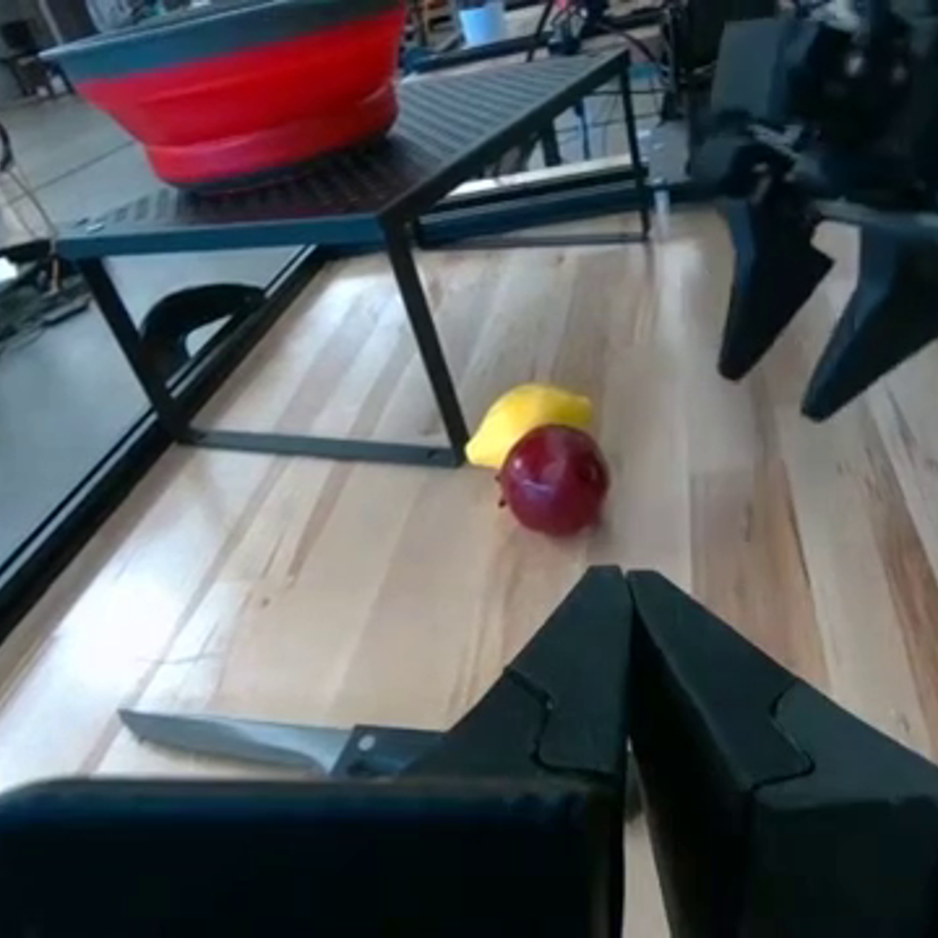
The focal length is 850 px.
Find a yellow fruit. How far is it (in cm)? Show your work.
Position in the image: (535, 405)
Endpoints: (466, 443), (582, 396)
Span in the image = √((582 − 466)² + (443 − 396)²) = 125 px
Actual span ≈ 6.2 cm
Depth = focal length × actual span / span in the image = 850 × 6.2 / 125 = 42.2 cm
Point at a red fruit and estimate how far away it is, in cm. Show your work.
Position in the image: (553, 472)
Endpoints: (503, 463), (606, 497)
Span in the image = √((606 − 503)² + (497 − 463)²) = 108 px
Actual span ≈ 4.8 cm
Depth = focal length × actual span / span in the image = 850 × 4.8 / 108 = 37.8 cm
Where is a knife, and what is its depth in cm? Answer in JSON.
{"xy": [363, 751], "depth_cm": 28.3}
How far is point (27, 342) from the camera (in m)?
3.605
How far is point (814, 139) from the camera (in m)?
0.330
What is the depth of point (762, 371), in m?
0.464
